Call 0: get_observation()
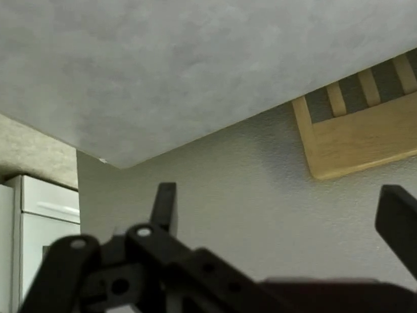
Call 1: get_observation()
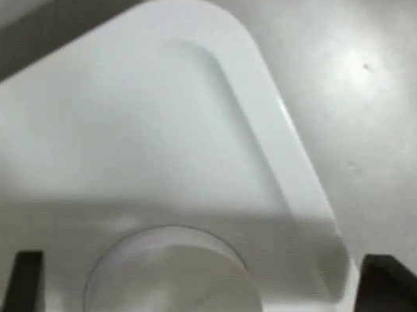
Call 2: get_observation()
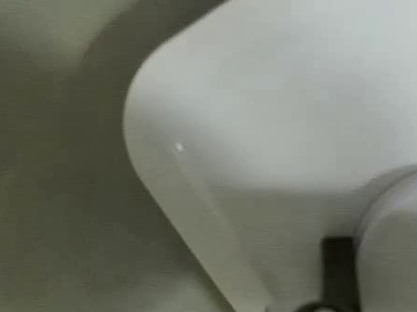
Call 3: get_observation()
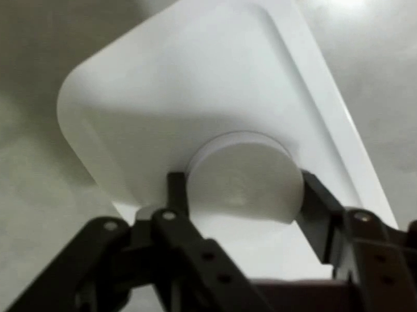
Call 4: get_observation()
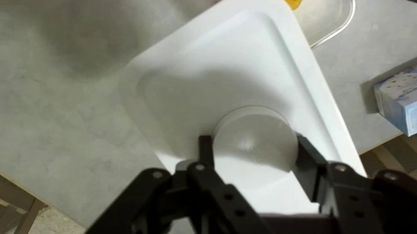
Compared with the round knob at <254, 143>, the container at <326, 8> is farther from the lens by 258 mm.
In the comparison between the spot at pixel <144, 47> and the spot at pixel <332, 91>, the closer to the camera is the spot at pixel <144, 47>.
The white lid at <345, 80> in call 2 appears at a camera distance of 150 mm.
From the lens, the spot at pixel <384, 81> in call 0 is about 669 mm away.
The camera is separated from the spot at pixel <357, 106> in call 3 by 318 mm.
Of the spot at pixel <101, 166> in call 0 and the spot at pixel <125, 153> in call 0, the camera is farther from the spot at pixel <101, 166> in call 0.
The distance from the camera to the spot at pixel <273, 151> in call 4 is 162 mm.
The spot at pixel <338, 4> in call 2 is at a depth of 144 mm.
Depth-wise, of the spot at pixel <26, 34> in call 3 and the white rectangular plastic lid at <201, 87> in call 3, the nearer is the white rectangular plastic lid at <201, 87> in call 3.
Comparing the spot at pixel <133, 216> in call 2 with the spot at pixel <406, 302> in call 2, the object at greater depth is the spot at pixel <133, 216> in call 2.
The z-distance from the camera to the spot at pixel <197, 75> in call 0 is 568 mm.
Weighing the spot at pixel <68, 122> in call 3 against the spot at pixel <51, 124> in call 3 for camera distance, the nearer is the spot at pixel <68, 122> in call 3.
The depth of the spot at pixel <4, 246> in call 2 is 211 mm.
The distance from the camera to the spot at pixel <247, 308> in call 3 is 77 mm.
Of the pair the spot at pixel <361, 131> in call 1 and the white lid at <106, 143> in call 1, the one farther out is the spot at pixel <361, 131> in call 1.
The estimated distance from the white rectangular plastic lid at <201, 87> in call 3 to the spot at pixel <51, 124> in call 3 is 181 mm.
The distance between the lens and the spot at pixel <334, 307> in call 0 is 87 mm.
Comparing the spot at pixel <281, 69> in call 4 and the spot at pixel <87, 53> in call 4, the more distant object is the spot at pixel <87, 53> in call 4.
